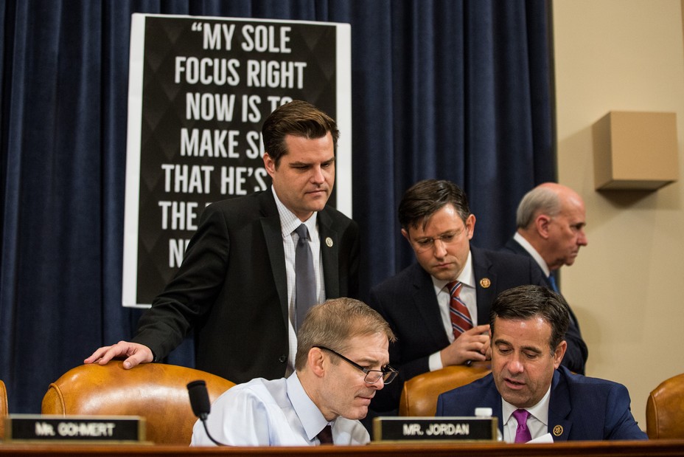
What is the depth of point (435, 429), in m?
1.54
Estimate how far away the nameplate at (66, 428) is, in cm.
146.9
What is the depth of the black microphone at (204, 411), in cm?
160.0
